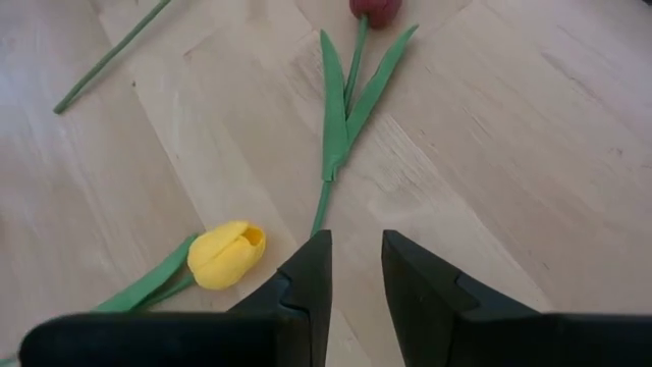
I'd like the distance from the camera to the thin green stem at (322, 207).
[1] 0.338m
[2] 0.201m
[2]
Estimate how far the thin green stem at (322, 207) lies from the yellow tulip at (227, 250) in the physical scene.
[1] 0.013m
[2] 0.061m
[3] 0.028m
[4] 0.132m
[2]
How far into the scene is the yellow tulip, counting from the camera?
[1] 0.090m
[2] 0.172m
[2]
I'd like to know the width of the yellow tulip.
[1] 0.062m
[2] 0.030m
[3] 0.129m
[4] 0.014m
[2]
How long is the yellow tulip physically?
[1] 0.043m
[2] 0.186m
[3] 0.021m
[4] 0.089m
[1]
